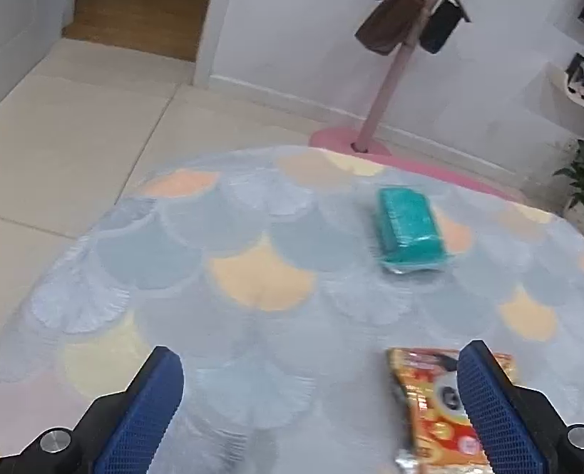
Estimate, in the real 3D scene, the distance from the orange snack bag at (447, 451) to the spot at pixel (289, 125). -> about 162.6 centimetres
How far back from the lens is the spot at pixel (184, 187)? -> about 27.7 centimetres
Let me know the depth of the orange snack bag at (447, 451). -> about 19.5 centimetres
